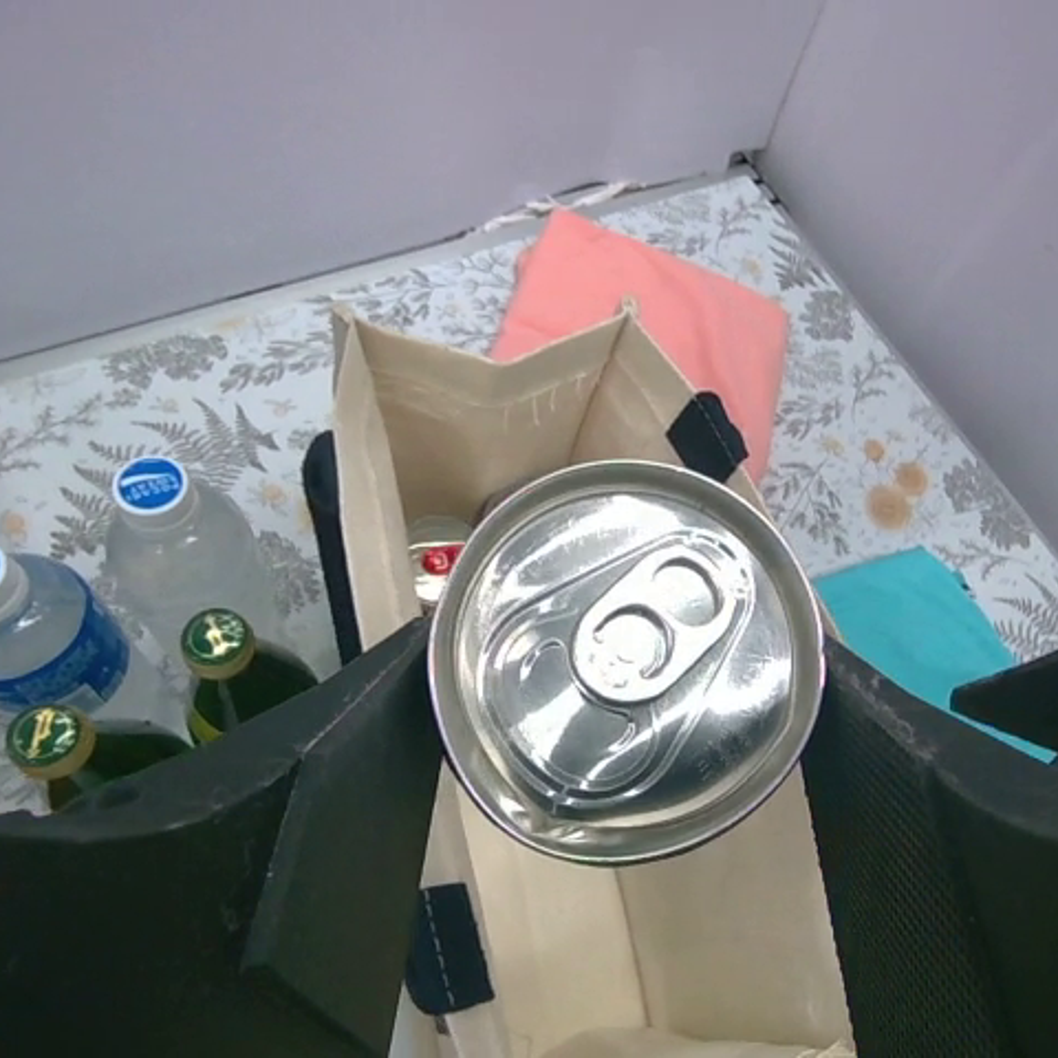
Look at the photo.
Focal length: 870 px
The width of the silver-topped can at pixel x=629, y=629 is 5.4 centimeters.
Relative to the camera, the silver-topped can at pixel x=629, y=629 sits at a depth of 11.9 centimeters.
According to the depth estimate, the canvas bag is 43.4 centimeters from the camera.
